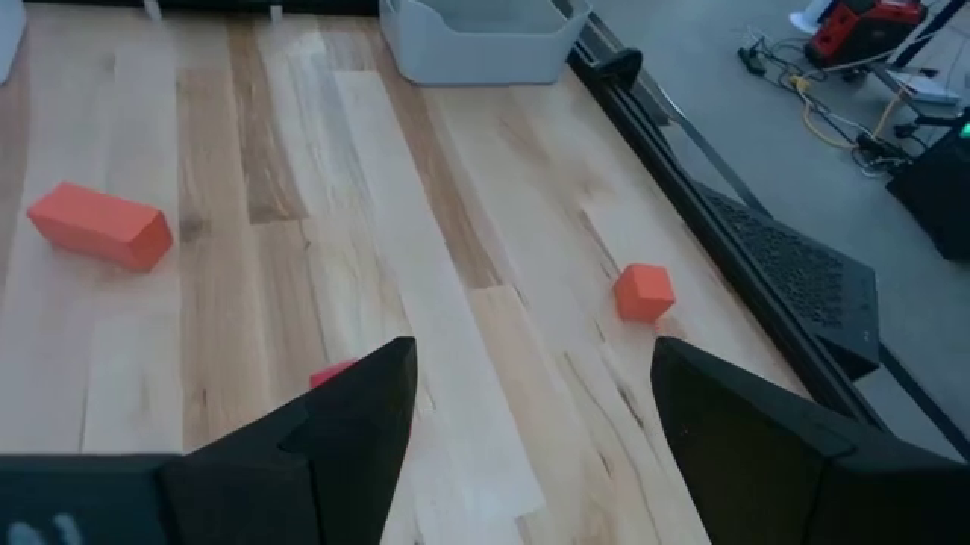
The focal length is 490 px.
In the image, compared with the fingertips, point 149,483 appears lower.
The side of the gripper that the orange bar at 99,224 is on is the left.
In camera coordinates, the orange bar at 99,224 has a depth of 28.4 cm.
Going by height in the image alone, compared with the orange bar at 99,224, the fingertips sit lower.
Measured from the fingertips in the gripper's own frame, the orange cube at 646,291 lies 9.8 cm to the right, 7.7 cm down and 22.5 cm forward.
